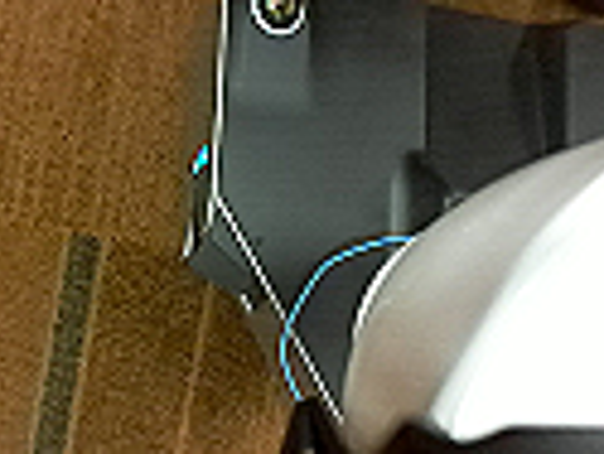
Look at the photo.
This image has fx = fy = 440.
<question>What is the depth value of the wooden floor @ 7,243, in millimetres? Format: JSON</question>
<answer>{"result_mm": 615}</answer>
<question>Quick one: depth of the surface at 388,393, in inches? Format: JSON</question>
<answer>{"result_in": 5.0}</answer>
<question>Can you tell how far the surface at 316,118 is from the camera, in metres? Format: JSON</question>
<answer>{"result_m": 0.430}</answer>
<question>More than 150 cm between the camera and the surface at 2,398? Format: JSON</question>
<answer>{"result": false}</answer>
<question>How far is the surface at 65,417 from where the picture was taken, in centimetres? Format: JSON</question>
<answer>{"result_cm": 65.9}</answer>
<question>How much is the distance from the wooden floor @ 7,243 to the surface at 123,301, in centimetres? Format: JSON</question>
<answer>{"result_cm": 18.9}</answer>
